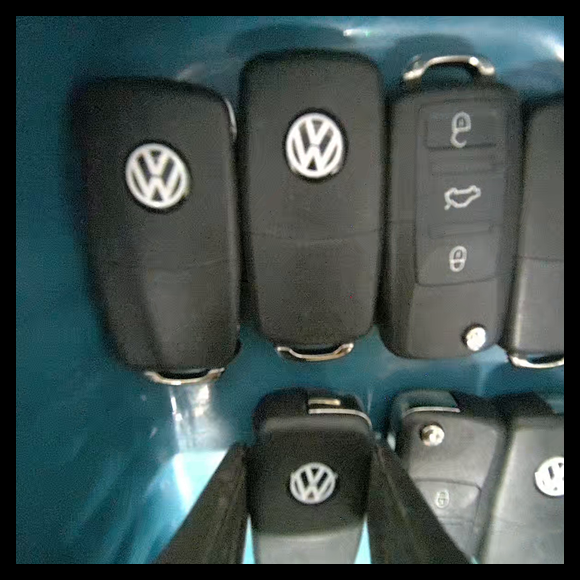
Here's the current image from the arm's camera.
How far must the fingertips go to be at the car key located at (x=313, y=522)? about 0.6 inches
